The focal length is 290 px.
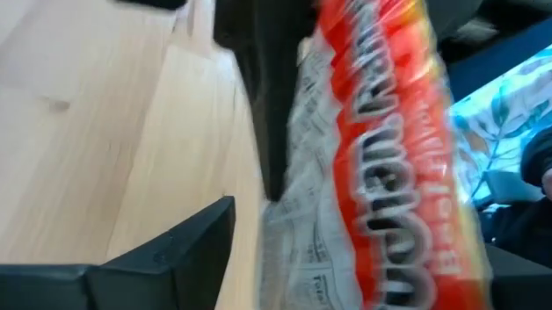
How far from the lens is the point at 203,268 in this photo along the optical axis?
0.074 m

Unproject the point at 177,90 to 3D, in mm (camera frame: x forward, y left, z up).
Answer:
(241, 84, 54)

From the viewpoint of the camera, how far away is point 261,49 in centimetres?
9.8

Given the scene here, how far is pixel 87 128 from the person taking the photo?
0.187 meters

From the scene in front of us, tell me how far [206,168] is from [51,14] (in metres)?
0.166

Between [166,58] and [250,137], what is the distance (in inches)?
4.02

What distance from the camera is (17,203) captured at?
5.86 inches

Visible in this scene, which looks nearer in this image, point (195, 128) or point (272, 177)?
point (272, 177)

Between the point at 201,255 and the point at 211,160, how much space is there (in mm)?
157

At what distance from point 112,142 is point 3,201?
0.207 feet

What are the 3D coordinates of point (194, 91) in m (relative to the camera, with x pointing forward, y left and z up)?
(0.250, 0.071, 0.056)

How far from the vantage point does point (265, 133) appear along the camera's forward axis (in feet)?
0.339

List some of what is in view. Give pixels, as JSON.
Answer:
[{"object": "packet", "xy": [380, 172]}]

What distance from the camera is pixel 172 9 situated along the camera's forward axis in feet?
0.469

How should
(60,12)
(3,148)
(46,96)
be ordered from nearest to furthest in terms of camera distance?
(3,148) < (46,96) < (60,12)

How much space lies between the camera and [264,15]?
9.5 centimetres

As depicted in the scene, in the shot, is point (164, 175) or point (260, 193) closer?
point (164, 175)

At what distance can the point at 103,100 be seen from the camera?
0.664ft
